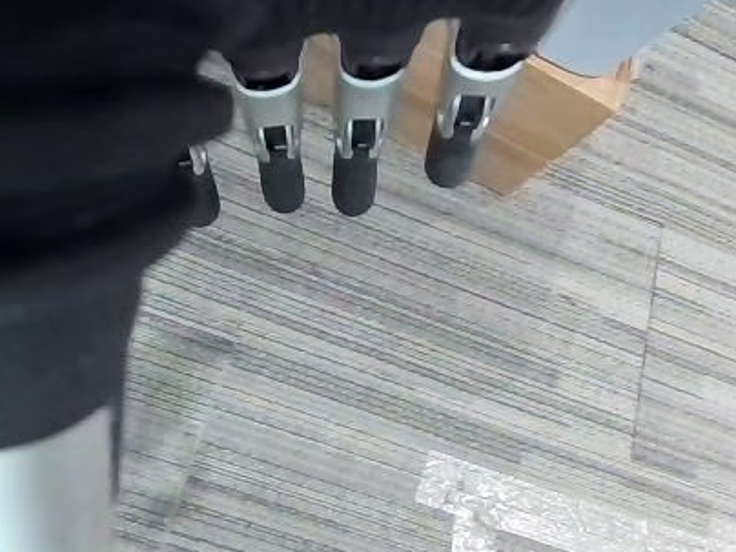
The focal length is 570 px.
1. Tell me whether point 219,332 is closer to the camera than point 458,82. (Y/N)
N
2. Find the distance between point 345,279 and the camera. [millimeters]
616 mm
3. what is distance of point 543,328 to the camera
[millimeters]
670 mm
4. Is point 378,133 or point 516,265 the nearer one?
point 378,133
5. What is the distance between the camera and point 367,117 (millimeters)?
166 mm
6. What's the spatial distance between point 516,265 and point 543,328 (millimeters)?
77 mm
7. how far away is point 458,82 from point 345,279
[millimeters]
474 mm
